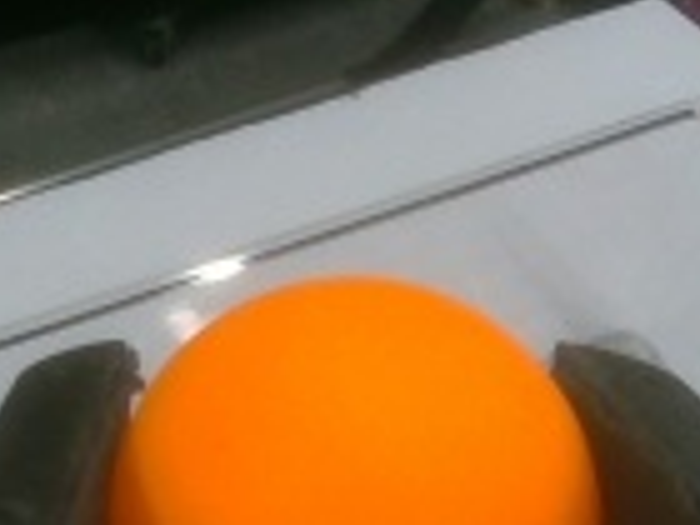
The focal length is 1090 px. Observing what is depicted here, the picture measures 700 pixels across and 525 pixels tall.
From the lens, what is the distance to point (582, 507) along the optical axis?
0.08m

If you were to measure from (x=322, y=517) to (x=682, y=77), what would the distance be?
1.091 ft

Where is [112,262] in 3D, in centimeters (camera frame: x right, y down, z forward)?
(-6.8, 0.0, 30.5)

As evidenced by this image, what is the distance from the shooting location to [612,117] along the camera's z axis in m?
0.36

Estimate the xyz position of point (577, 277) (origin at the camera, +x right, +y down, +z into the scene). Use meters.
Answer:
(0.053, 0.004, 0.266)

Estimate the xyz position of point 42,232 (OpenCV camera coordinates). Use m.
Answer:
(-0.089, -0.009, 0.310)

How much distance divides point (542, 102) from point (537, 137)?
17 millimetres

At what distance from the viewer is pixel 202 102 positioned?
143.6 centimetres

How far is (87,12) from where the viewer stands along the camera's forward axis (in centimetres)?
132.9

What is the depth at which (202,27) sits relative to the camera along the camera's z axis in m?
1.54

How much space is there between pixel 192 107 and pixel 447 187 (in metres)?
1.24

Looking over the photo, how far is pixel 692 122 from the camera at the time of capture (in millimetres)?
241

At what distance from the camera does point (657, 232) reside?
26.0cm

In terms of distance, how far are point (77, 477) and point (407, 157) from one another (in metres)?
0.27

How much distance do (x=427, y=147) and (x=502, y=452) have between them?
0.27m

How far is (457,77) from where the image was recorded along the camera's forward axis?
37.0cm

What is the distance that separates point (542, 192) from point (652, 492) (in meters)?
0.16

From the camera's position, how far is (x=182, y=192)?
1.070 feet
